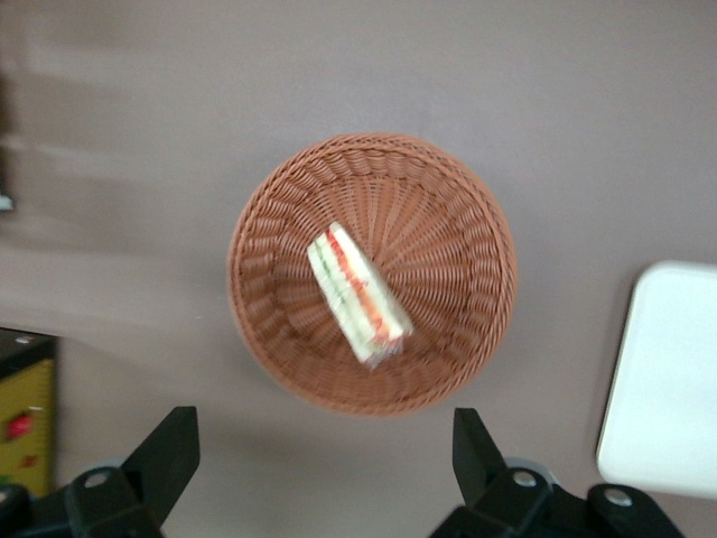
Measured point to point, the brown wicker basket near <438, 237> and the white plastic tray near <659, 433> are 0.35 metres apart.
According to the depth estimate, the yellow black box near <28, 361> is 0.48 metres from the camera.
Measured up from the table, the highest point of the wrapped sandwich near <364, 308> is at 0.13 metres.
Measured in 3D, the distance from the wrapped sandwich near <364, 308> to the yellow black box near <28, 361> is 0.39 metres.
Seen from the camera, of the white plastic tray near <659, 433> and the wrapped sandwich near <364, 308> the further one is the white plastic tray.
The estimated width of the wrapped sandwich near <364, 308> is 0.06 metres.
